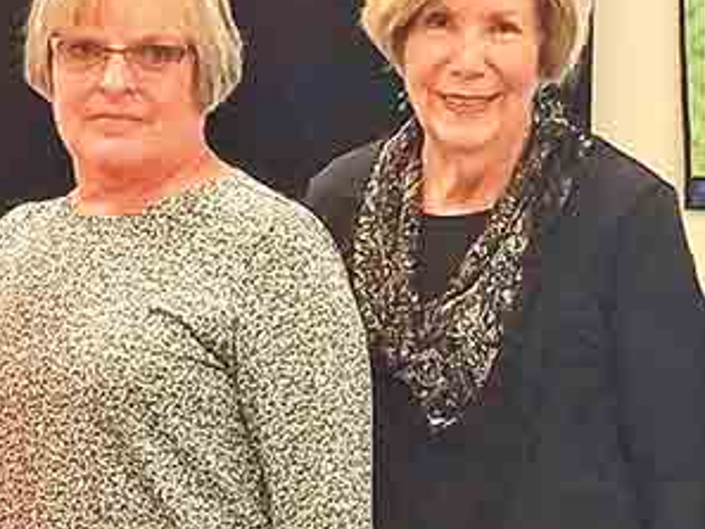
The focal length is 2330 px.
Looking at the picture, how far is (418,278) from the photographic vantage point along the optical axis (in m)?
2.18

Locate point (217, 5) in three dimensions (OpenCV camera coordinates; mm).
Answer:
(-124, -237, 2148)

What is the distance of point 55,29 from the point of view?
6.99 ft

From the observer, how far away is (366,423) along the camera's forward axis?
209cm

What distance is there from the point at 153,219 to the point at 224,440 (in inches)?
8.6

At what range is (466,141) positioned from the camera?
2174mm

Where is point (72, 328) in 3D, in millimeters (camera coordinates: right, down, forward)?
(-250, 57, 2073)

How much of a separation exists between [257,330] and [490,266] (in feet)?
0.76

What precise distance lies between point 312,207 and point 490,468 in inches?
13.4

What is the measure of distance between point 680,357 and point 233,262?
0.41 meters

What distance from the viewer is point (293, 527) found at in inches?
80.8

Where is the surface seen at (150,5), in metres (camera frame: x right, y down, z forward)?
(-0.18, -0.23, 2.10)

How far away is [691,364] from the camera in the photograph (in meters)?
2.14

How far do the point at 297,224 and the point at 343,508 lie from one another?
0.27m

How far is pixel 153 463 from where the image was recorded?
6.69ft

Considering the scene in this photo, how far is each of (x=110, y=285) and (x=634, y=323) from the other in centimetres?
47

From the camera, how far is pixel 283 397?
81.1 inches

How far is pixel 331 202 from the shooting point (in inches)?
90.3
